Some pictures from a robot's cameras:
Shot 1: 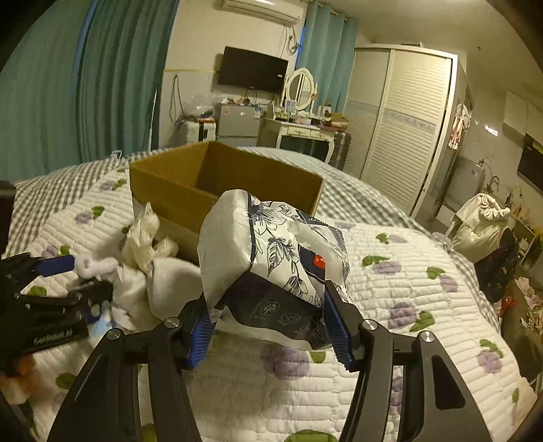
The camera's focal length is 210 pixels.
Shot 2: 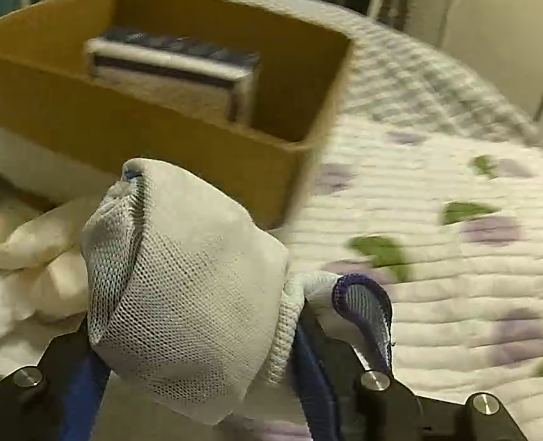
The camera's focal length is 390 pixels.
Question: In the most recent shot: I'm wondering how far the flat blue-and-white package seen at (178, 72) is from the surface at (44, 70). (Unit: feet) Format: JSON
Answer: {"result_ft": 0.3}

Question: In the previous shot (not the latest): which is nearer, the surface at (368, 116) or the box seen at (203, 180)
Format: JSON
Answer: {"result": "box seen at (203, 180)"}

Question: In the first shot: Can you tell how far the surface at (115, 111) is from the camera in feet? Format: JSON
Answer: {"result_ft": 4.5}

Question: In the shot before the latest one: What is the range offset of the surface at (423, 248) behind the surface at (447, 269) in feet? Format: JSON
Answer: {"result_ft": 0.2}

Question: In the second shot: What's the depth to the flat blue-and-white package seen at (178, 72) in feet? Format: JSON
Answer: {"result_ft": 0.8}

